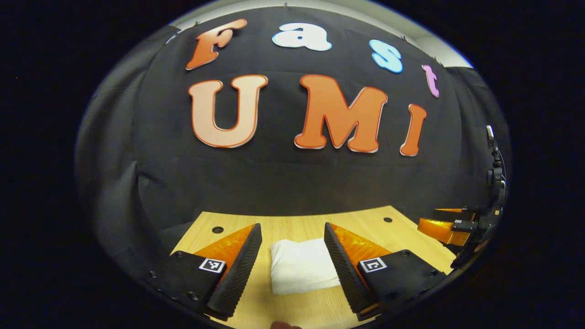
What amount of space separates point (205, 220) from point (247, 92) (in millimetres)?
500

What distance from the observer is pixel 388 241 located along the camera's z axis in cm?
33.9

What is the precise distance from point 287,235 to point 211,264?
395mm

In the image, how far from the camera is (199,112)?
32.7 centimetres

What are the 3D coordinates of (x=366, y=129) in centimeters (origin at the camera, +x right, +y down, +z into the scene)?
(22.5, -12.9, 38.9)

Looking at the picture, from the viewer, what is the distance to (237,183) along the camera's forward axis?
0.435 metres

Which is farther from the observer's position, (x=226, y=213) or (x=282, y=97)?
(x=226, y=213)

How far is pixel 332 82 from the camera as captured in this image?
31.9 centimetres

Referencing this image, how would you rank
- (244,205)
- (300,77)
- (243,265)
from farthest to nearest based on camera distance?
1. (244,205)
2. (300,77)
3. (243,265)

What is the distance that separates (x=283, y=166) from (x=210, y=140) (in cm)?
23.2

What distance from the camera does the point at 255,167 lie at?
415mm

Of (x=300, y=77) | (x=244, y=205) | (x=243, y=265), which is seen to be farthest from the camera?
(x=244, y=205)

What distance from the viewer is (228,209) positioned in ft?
1.609

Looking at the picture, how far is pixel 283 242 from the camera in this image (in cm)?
36.2

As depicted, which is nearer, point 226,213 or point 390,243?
point 390,243

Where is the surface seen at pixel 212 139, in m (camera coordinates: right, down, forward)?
(-0.227, -0.090, 0.366)

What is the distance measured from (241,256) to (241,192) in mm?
393

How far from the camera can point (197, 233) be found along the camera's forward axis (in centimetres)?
36.2

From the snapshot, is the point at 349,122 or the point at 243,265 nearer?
the point at 243,265

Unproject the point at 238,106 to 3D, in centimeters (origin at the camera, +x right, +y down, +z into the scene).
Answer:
(-14.1, -18.2, 33.6)

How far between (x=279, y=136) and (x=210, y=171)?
24.8cm

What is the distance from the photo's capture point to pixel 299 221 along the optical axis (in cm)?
49.4

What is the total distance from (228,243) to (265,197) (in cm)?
37.4
